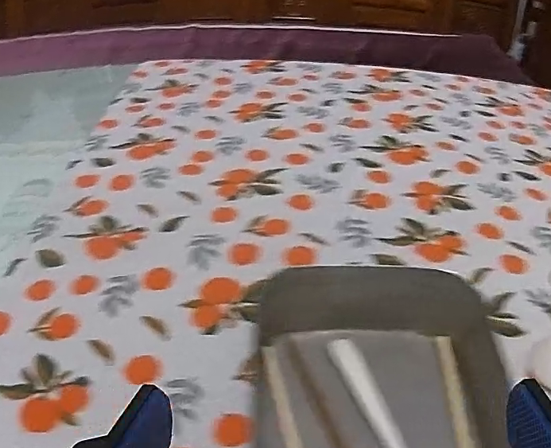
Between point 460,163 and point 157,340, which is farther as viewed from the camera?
point 460,163

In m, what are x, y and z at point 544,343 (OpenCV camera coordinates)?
(0.173, 0.076, 0.276)

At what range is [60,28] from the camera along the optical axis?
1.218m

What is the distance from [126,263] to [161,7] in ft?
3.495

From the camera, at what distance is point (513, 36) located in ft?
3.635

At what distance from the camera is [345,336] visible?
0.931 ft

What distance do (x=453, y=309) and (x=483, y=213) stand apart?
15.9 cm

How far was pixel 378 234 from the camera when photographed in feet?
1.201

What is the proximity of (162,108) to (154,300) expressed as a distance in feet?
0.941

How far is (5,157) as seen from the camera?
0.468m

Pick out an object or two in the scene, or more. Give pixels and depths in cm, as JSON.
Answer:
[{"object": "grey tray", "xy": [382, 298], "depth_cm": 27.1}]

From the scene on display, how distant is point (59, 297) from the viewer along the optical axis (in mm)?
312

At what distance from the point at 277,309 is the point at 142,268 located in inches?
4.62

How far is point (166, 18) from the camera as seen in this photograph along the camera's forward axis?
3.949ft

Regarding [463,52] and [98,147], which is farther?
[463,52]

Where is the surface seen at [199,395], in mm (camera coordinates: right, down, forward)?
(-44, 94, 257)

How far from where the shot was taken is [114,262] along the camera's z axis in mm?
339

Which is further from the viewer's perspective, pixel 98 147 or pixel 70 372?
pixel 98 147
